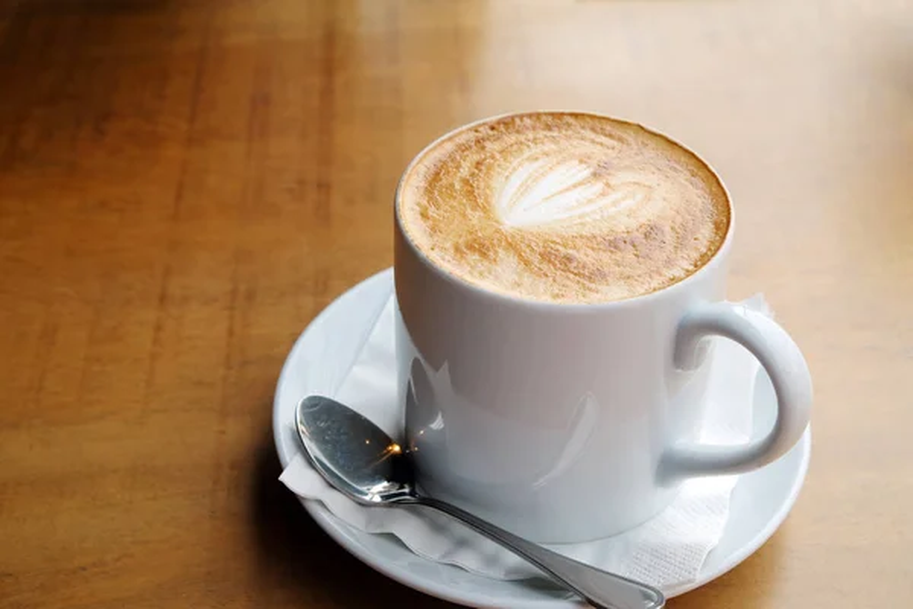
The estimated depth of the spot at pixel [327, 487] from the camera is 41.8 cm.
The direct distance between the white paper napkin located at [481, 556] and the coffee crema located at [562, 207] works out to 9.5 cm.
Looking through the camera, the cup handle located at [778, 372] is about 37.5 cm away.
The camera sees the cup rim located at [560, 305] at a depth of 37.3 cm.
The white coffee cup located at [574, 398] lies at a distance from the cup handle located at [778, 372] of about 5.1 cm.
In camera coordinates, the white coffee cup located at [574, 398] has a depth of 38.8 cm.
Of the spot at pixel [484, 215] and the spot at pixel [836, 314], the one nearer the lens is the spot at pixel [484, 215].
